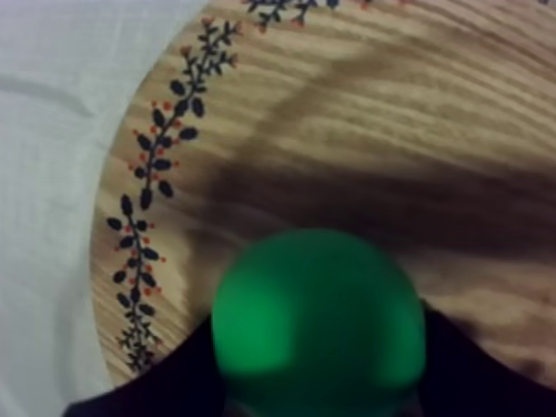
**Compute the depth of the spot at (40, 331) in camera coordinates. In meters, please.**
~0.238 meters

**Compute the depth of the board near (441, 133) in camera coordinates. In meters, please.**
~0.146 meters

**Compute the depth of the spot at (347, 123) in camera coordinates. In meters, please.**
~0.155 meters

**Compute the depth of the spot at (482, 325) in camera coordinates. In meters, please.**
~0.150 meters

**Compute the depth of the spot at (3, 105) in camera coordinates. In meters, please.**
~0.220 meters

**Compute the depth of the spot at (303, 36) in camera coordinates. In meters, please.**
~0.155 meters

